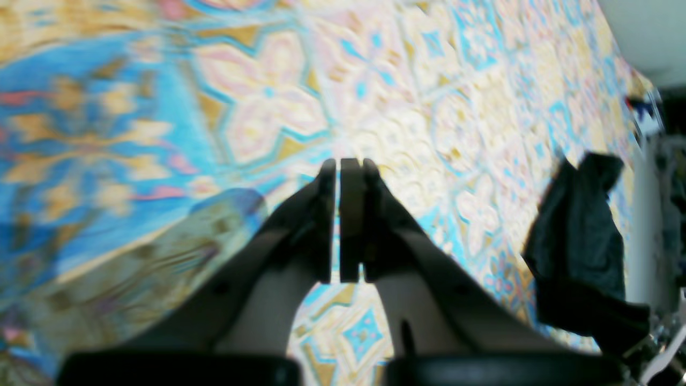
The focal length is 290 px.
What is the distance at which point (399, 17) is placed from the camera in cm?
24.6

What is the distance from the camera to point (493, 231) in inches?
12.58

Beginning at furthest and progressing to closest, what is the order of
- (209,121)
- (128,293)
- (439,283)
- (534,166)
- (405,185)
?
(534,166) > (405,185) > (209,121) > (128,293) > (439,283)

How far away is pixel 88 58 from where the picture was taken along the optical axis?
4.99 inches

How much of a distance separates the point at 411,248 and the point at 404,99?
0.196 m

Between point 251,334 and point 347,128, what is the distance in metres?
0.167

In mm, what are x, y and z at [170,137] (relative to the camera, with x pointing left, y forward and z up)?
(88, 144, 29)

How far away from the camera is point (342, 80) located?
20.8 cm

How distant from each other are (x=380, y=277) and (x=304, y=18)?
0.177 m

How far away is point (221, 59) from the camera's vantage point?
16.0 centimetres

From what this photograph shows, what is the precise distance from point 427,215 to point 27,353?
0.804ft

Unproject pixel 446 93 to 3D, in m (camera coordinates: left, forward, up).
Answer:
(-0.095, 0.281, 0.100)

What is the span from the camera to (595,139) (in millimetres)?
562

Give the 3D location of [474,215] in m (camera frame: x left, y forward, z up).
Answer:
(-0.129, 0.298, -0.020)

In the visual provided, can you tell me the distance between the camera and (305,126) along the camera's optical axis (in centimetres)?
18.9

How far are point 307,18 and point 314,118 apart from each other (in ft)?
0.219

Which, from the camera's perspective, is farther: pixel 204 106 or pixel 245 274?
pixel 204 106

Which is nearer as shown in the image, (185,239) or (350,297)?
(185,239)

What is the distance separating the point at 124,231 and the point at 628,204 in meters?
0.975

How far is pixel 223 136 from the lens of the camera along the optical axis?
159 mm

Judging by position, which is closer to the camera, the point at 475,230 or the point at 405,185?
the point at 405,185

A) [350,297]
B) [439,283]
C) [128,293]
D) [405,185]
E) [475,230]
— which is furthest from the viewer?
[475,230]

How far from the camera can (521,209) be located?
1.191 ft
